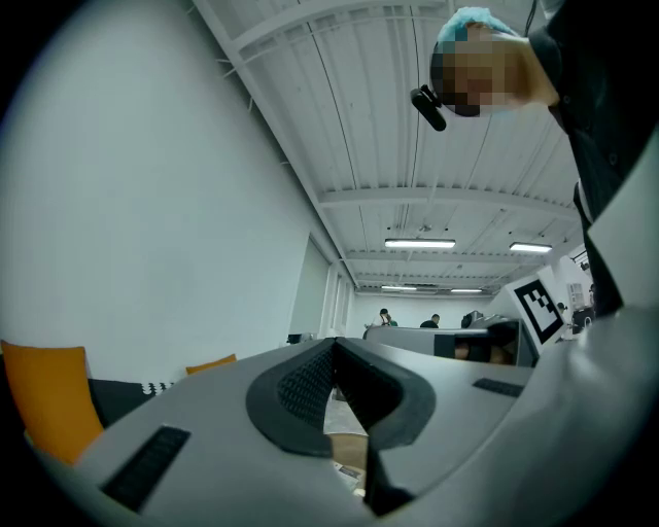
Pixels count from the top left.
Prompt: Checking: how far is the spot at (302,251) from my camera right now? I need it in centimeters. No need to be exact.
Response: 208 centimeters

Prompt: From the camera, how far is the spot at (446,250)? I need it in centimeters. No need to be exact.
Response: 303 centimeters

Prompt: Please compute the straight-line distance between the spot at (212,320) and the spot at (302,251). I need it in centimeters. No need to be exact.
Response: 139 centimeters

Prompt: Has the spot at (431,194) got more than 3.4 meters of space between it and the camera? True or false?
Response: false

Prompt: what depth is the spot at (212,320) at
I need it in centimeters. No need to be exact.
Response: 85 centimeters

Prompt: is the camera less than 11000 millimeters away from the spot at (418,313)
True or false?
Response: true

